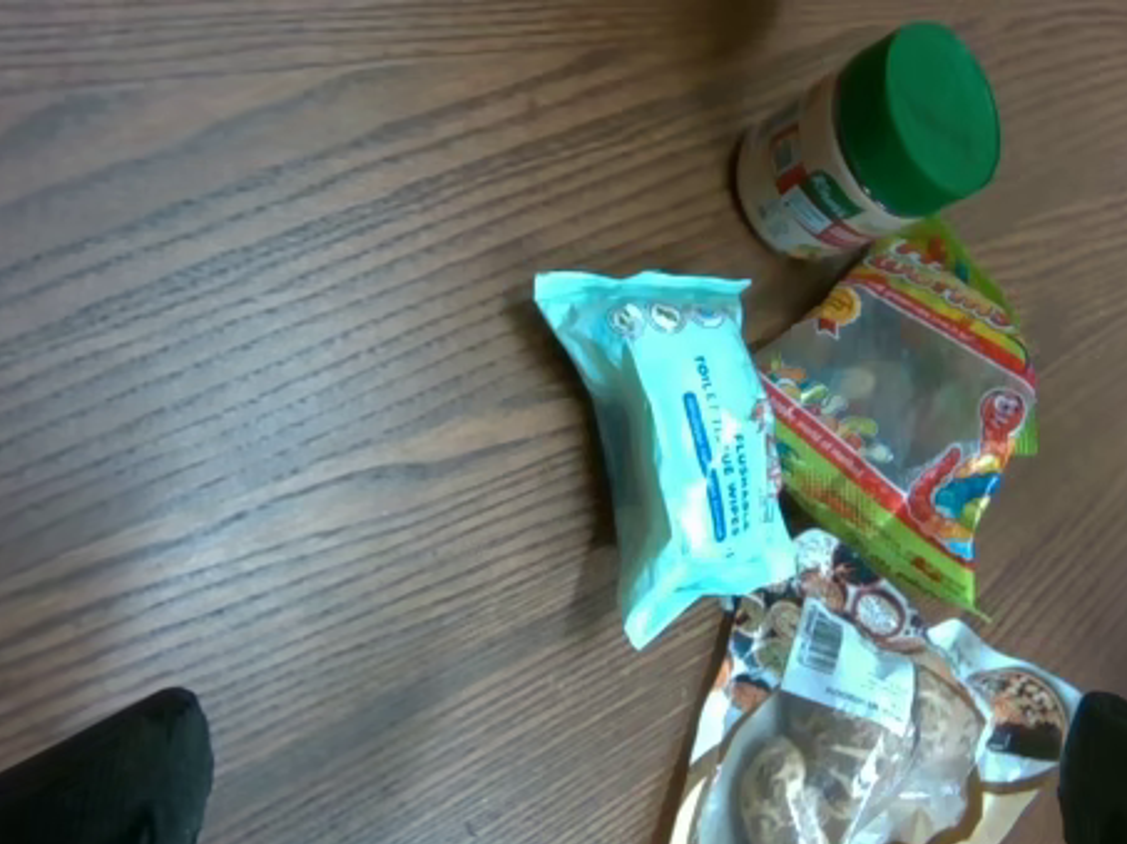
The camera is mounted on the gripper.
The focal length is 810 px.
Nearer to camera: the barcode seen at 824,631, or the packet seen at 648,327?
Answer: The packet
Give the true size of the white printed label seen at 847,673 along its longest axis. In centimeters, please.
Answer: 4.7 centimeters
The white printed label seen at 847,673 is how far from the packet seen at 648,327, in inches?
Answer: 5.9 inches
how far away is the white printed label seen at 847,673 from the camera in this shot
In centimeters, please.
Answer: 30.2 centimeters
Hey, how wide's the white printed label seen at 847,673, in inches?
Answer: 1.1 inches
